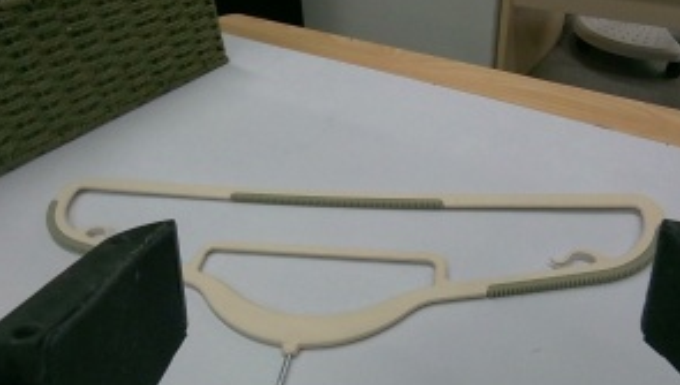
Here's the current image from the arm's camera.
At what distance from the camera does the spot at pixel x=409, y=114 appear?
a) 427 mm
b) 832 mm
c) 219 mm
a
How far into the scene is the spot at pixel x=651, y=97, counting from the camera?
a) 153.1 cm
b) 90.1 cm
a
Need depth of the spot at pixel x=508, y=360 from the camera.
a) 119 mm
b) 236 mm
b
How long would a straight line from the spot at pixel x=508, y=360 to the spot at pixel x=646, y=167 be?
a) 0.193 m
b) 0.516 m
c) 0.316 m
a
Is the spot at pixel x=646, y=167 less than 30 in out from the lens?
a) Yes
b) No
a
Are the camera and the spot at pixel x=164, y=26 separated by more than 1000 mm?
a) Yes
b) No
b
